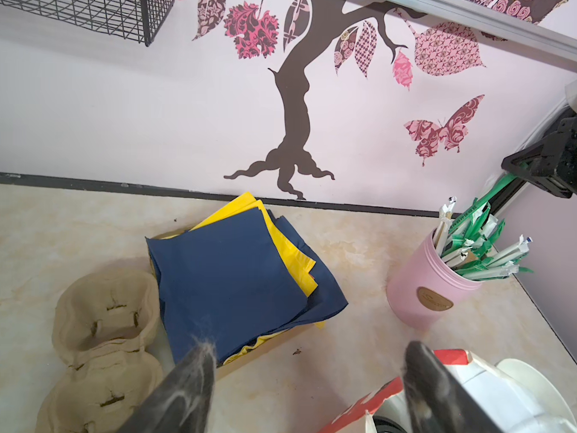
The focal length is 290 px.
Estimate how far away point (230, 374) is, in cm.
39.3
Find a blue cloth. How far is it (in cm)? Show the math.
Location: (231, 294)
Endpoints: (210, 224), (244, 343)
Apparent span = √((244 - 210)² + (343 - 224)²) = 124 px
True span ≈ 19.1 cm
Distance from the camera = focal length × true span / apparent span = 290 × 19.1 / 124 = 44.7 cm
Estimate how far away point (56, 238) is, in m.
0.454
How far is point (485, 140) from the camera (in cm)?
70.7
